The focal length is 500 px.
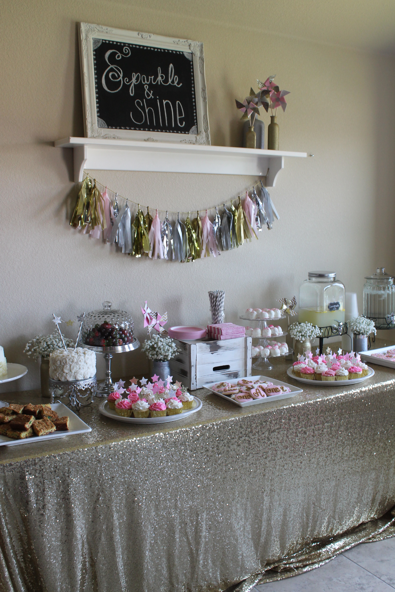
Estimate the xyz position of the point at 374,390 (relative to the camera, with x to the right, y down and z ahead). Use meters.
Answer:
(0.71, 0.38, 2.00)

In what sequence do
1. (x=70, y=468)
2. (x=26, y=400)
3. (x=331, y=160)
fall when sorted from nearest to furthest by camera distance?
(x=70, y=468)
(x=26, y=400)
(x=331, y=160)

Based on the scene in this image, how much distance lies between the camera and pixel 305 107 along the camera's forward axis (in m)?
2.52

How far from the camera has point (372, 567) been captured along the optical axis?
6.19 feet

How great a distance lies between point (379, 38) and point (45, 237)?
1929 mm

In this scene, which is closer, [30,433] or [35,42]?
[30,433]

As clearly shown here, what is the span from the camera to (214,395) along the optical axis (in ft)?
6.17

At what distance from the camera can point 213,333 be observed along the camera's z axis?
2020 mm

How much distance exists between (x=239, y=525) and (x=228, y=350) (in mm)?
642

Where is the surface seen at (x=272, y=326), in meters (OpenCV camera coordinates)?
(0.35, 0.14, 2.30)

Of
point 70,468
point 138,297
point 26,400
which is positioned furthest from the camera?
point 138,297

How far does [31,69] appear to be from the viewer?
188 cm

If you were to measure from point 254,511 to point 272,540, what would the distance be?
167 millimetres

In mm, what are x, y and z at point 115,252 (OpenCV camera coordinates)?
(-349, -183, 2105)

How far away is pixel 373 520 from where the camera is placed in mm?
2133

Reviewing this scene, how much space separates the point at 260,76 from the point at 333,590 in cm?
218

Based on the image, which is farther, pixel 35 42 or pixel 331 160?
pixel 331 160

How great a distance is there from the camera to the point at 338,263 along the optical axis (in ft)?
8.95

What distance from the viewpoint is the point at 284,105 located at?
2.27m

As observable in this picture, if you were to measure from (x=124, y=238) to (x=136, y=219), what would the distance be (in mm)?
98

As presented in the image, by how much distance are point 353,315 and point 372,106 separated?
117 centimetres

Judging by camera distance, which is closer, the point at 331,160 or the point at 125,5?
the point at 125,5

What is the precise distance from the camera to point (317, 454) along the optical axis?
1.89 m
